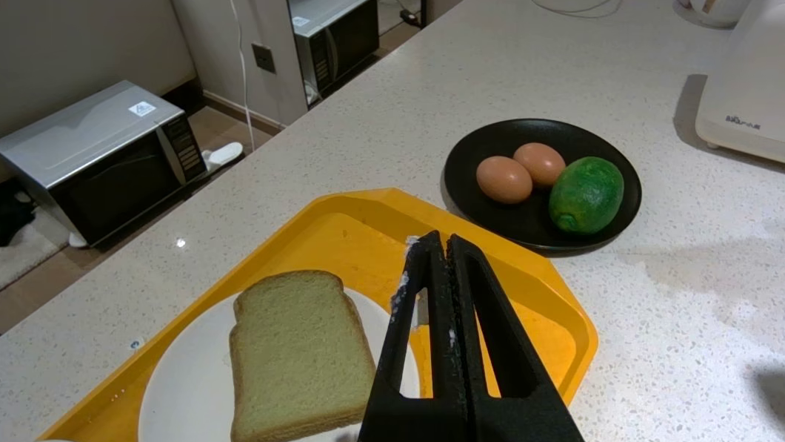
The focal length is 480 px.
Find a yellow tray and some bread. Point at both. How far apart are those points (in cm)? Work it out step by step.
Yellow tray: at (344, 236), depth ≈ 46.5 cm
Bread: at (301, 360), depth ≈ 35.4 cm
Gap across the image ≈ 10.1 cm
Depth gap = 46.5 - 35.4 = 11.1 cm
Total distance = sqrt(gap across the image^2 + depth gap^2) = sqrt(10.1^2 + 11.1^2) = 15.0 cm
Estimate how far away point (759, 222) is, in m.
0.477
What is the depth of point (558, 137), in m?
0.544
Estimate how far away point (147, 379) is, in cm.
36.9
